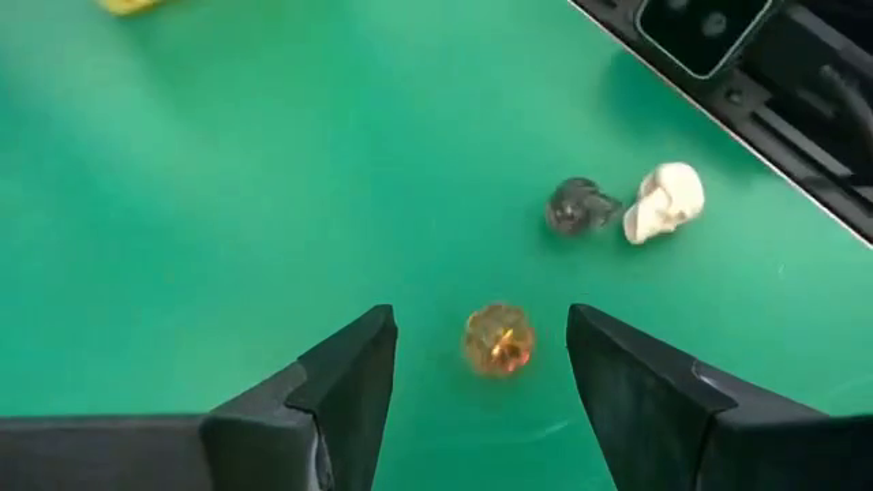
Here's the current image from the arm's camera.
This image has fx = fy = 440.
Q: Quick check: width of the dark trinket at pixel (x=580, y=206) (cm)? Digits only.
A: 2.1
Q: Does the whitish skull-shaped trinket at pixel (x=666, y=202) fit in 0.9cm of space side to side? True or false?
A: false
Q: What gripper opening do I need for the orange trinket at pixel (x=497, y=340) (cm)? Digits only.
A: 2.3
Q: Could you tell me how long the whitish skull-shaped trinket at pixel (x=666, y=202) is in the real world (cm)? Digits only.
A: 3.2
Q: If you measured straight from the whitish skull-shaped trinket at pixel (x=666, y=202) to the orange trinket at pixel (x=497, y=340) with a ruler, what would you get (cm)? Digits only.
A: 8.0
